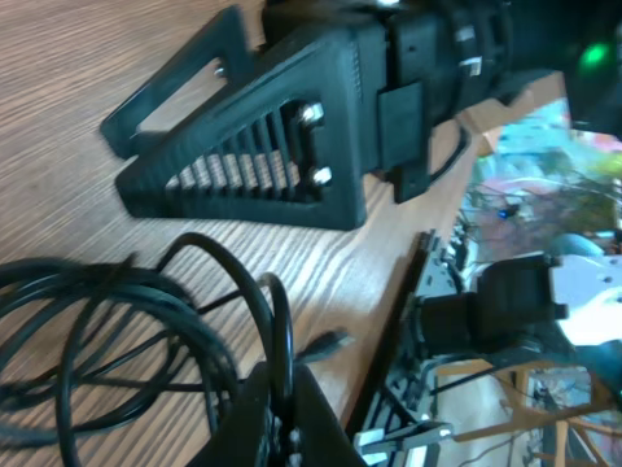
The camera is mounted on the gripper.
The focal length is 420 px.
For this image, determine the depth of pixel (78, 206). (Unit: cm) Tell me briefly.
Answer: Somewhere near 25.9 centimeters.
Estimate the camera's range to pixel (43, 311). (Unit: cm) Tell me briefly.
Answer: Roughly 21.4 centimeters from the viewpoint.
Tell me how much more distant pixel (156, 330) is than pixel (246, 75). (Unit: cm) Tell me briefly.
Answer: 15.7 centimeters more distance.
Pixel (109, 62) is how far from the camera? (Unit: cm) Tell me briefly.
Answer: Estimated at 30.1 centimeters.
How far away does pixel (272, 118) sit from the point where this was shot? (Unit: cm) Answer in a sentence.
Answer: I'd say 12.7 centimeters.
At what distance from the camera does pixel (388, 244) appear? (Unit: cm) Tell me briefly.
Answer: Approximately 50.4 centimeters.
